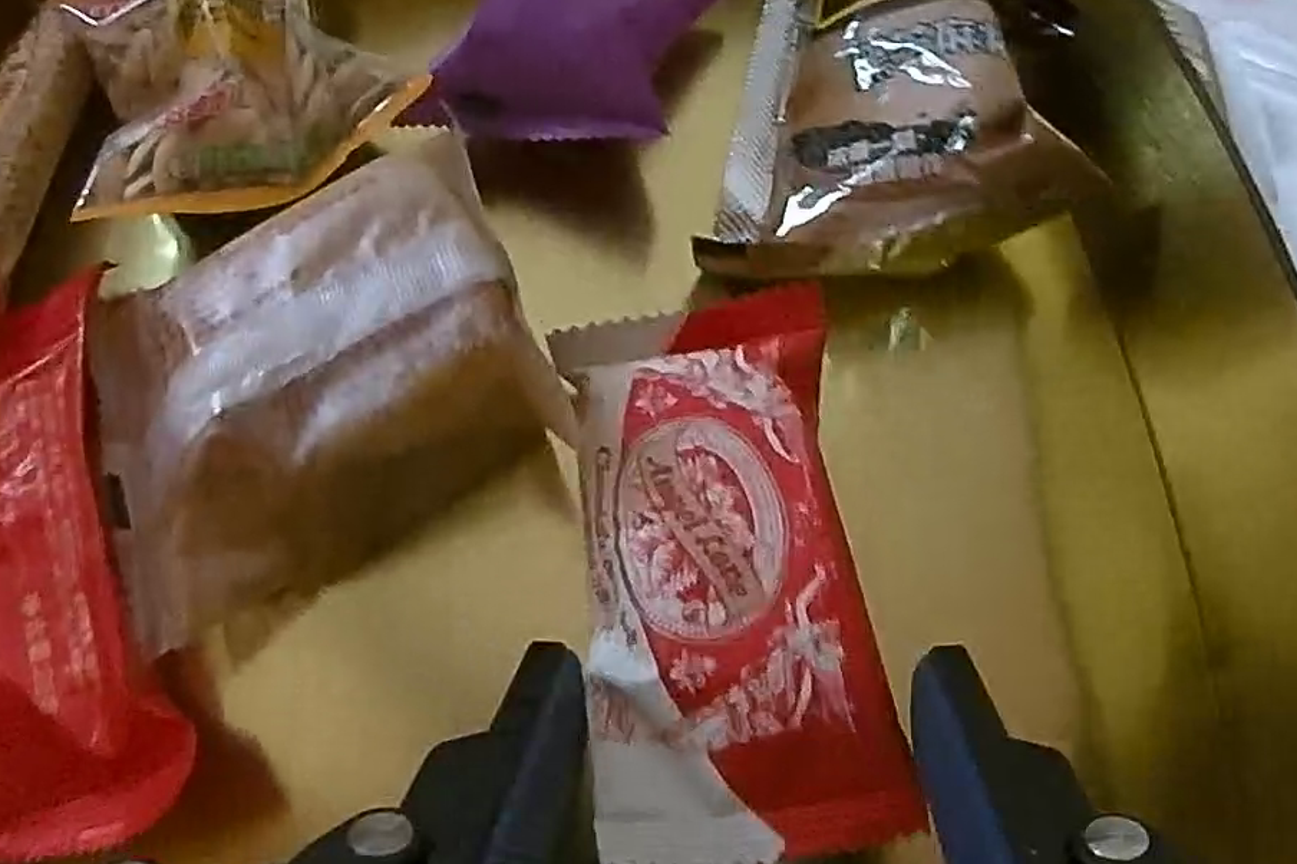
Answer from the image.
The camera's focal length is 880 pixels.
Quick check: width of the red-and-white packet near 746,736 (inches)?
I'd say 1.5 in.
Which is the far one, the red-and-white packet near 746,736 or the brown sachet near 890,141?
I'd go with the brown sachet.
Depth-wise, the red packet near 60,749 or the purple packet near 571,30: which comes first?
The closer one is the red packet.
